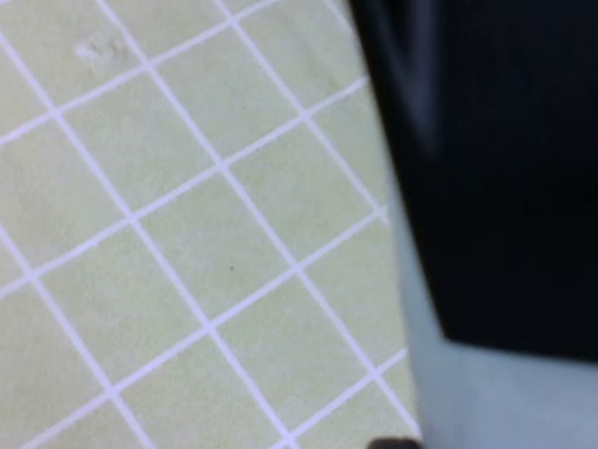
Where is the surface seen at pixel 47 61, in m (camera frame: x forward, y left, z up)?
(0.355, 0.096, 0.062)

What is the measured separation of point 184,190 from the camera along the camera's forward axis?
1.140ft

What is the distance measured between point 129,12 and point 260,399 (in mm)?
165

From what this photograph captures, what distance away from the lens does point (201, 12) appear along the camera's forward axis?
38.2cm

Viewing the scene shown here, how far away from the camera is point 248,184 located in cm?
35.7

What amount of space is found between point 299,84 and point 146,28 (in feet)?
0.216

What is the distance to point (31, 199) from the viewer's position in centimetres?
33.3

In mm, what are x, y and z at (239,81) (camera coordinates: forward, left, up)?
(373, 24, 58)

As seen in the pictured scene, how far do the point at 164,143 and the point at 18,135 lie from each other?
5.3 cm

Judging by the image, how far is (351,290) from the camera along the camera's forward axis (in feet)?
1.171

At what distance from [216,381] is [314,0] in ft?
0.581

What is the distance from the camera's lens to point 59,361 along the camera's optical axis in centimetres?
31.2

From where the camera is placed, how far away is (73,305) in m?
0.320

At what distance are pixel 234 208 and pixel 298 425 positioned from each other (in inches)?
3.37

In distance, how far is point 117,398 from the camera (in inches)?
12.28

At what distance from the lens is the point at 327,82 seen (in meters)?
0.389

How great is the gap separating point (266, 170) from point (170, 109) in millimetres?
44

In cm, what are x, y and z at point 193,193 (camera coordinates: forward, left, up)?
(34.8, 4.0, 1.2)
